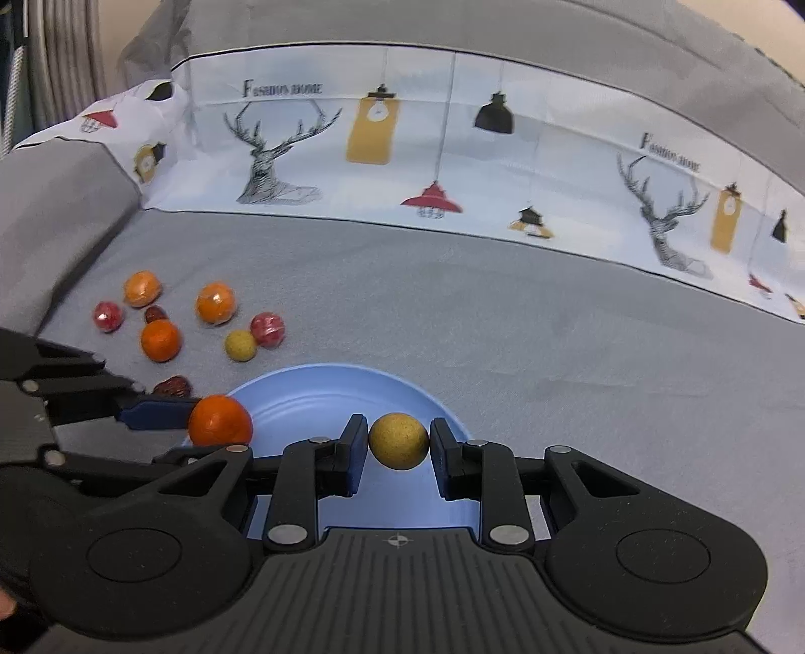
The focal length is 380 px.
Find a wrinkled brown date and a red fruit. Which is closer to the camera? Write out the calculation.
Wrinkled brown date: at (177, 387), depth ≈ 25.0 cm
Red fruit: at (266, 328), depth ≈ 29.5 cm
Compare the depths: 25.0 < 29.5
Closer to the camera: wrinkled brown date
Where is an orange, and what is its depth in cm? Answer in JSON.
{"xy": [219, 418], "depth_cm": 16.7}
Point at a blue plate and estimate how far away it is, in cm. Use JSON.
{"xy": [292, 405], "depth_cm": 25.8}
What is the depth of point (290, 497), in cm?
6.9
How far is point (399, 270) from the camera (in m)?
0.383
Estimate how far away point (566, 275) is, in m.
0.399
